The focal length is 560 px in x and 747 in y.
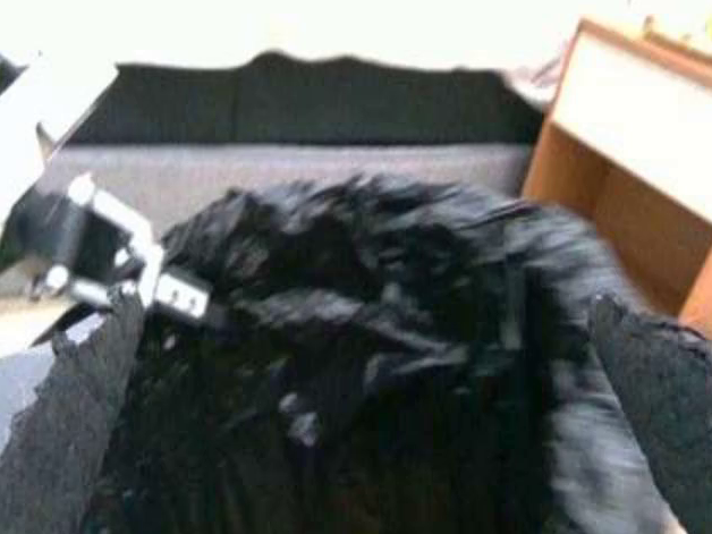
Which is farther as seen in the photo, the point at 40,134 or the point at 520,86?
the point at 520,86

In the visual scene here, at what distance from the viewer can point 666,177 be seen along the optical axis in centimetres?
101.3

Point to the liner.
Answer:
[347, 416]

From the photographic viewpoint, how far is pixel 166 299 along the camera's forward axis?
29.8cm

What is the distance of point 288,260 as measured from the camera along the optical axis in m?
0.308

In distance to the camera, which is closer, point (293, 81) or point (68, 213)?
point (68, 213)

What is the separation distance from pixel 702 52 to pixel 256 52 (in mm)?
793

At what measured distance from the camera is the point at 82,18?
2.194 ft

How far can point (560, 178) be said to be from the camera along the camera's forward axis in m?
1.289

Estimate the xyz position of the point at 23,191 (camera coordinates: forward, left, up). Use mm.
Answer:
(253, 157, 27)

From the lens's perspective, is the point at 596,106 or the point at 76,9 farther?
the point at 596,106

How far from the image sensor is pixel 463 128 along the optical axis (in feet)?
3.944

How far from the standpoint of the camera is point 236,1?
741mm

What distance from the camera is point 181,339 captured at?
31.3 centimetres

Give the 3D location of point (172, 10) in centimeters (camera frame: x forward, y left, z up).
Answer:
(70.4, 23.3, 24.3)

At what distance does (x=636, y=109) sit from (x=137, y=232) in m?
1.011

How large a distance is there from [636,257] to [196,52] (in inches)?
41.82

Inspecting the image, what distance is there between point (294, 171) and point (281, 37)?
0.196 meters
